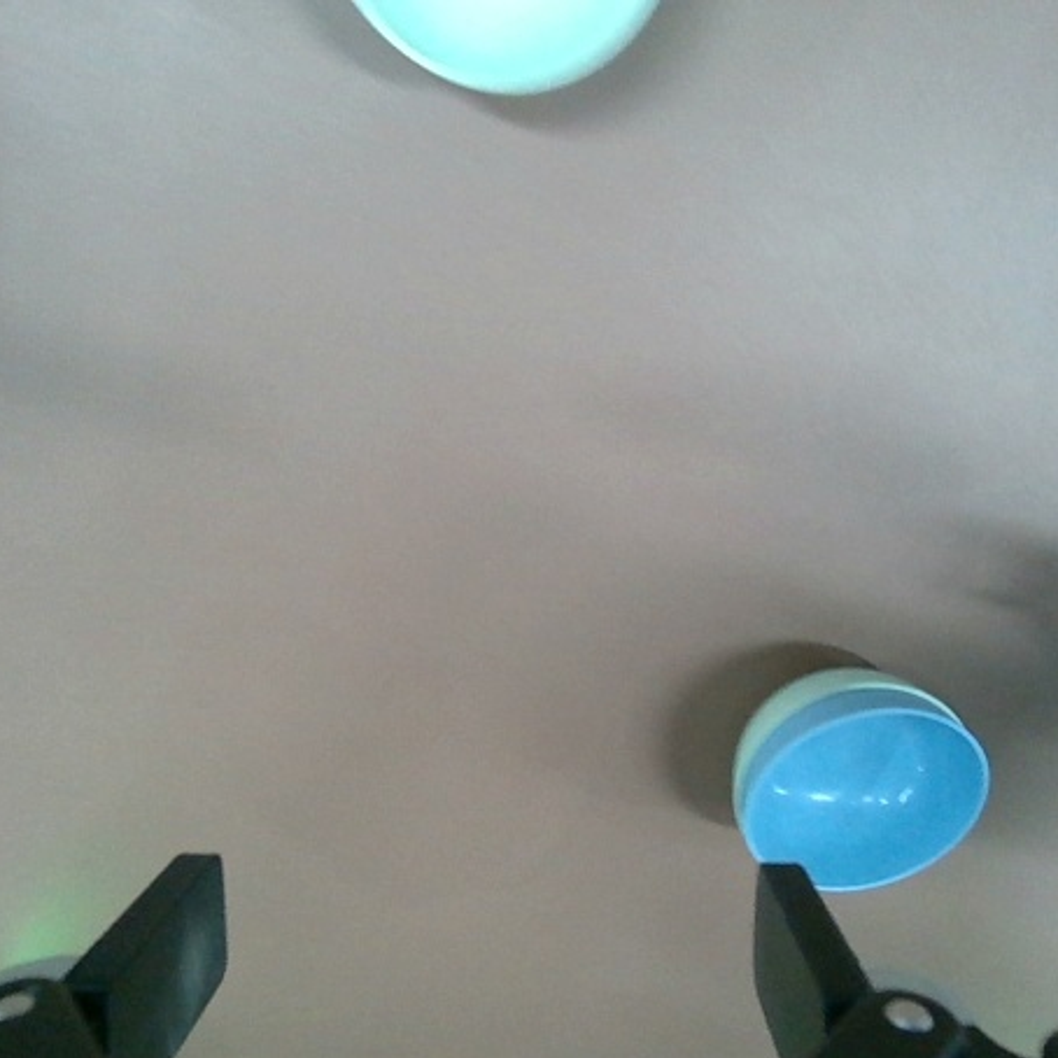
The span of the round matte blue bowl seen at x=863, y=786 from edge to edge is 13 centimeters.
